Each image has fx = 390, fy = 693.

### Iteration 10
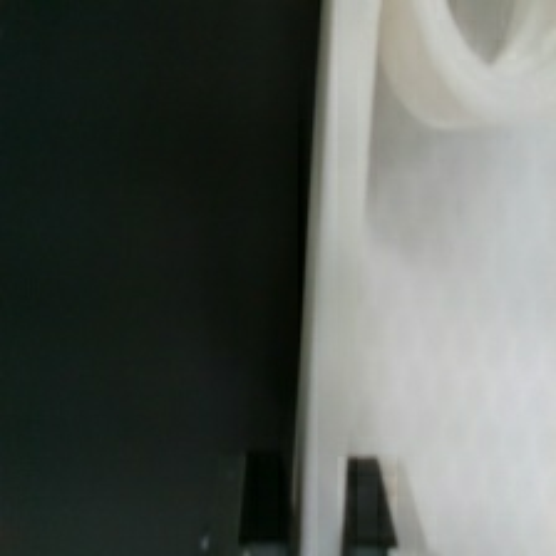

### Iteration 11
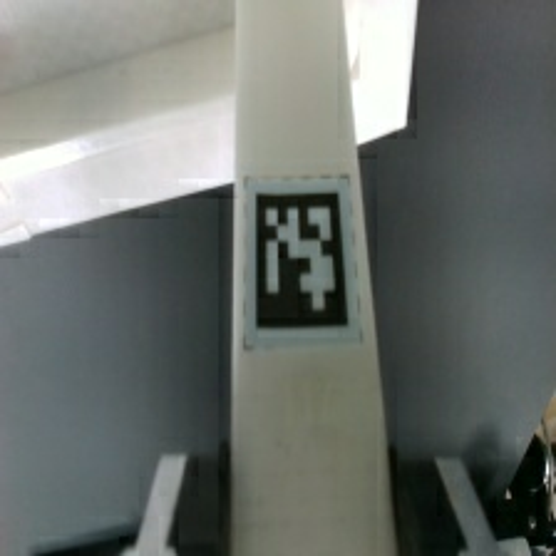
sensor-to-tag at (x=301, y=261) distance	9.1 centimetres
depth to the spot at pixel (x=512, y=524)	47.9 centimetres
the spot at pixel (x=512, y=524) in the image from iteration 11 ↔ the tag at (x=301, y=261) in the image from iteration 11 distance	50.7 centimetres
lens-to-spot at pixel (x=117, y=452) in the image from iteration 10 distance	12.4 centimetres
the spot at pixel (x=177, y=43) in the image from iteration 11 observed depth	17.0 centimetres
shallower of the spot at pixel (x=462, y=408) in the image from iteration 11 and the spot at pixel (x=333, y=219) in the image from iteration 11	The spot at pixel (x=333, y=219) in the image from iteration 11
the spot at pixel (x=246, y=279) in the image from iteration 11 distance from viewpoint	8.4 centimetres
